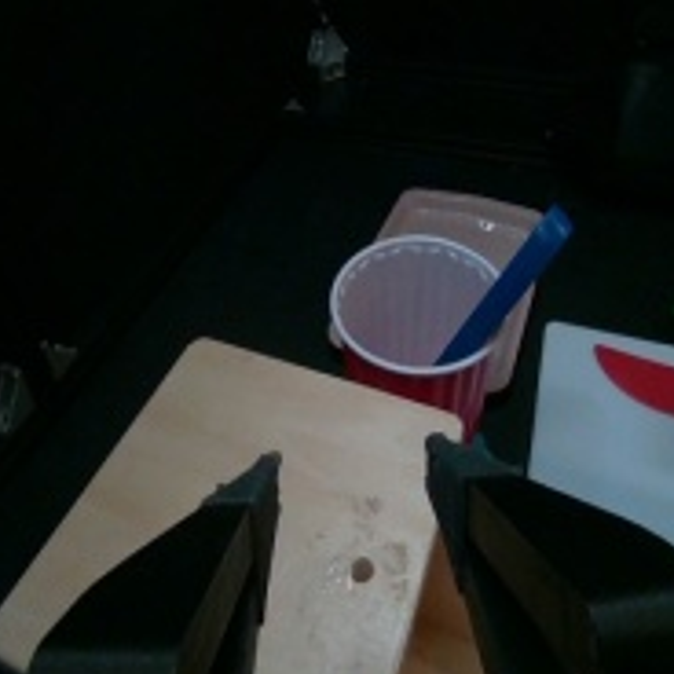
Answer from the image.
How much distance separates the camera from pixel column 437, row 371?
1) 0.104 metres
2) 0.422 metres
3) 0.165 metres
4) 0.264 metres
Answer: 4) 0.264 metres
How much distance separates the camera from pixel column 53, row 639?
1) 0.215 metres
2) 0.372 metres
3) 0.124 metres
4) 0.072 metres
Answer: 4) 0.072 metres
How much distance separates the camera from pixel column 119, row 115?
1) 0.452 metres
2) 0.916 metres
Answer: 1) 0.452 metres
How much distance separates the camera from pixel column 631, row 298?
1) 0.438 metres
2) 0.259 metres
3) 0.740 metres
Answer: 1) 0.438 metres
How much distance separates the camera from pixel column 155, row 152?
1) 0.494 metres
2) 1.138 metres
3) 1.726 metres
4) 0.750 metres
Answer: 1) 0.494 metres
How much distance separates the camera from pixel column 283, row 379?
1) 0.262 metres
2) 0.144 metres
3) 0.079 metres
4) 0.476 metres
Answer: 1) 0.262 metres
